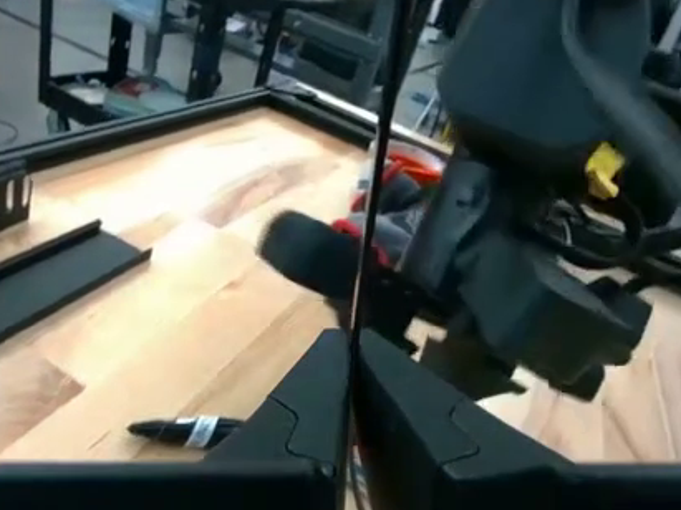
distance from camera to the surface at (101, 40)	124.7in
the ziptie at (350, 353) compared to the marker at (181, 429), nearer	The ziptie
the surface at (285, 257) depth (from camera)	9.4in
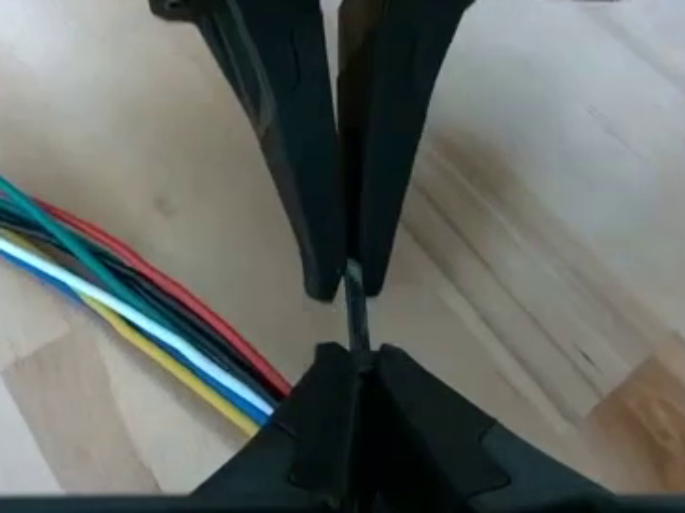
distance from camera to the surface at (618, 146)	8.6in
the surface at (600, 68) compared to the surface at (198, 92), nearer	The surface at (198, 92)
the surface at (573, 441) depth (from camera)	6.3in
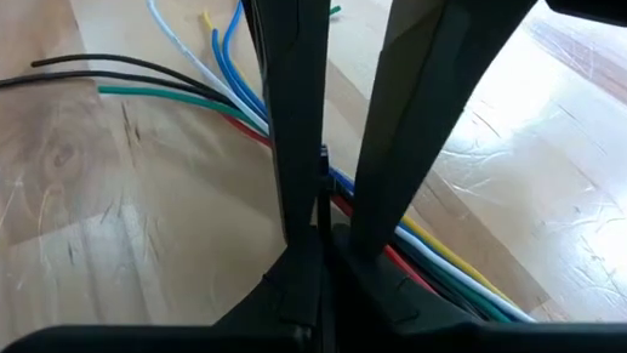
distance from camera to the surface at (63, 7)	7.0in
the surface at (573, 206) compared to the surface at (53, 278), nearer	The surface at (53, 278)
the surface at (460, 30) depth (from camera)	2.6in
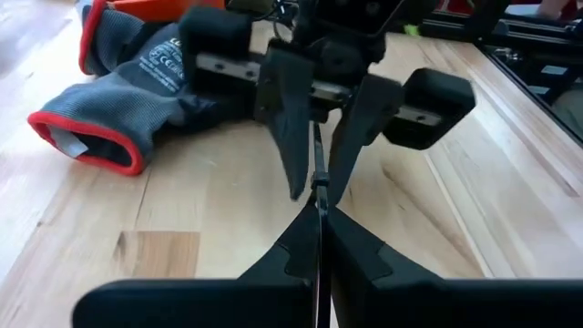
distance from camera to the surface at (288, 103)	6.5in
the red cuff at (136, 158) compared to the surface at (404, 68), nearer	The red cuff at (136, 158)
the surface at (39, 283) depth (from camera)	6.0in
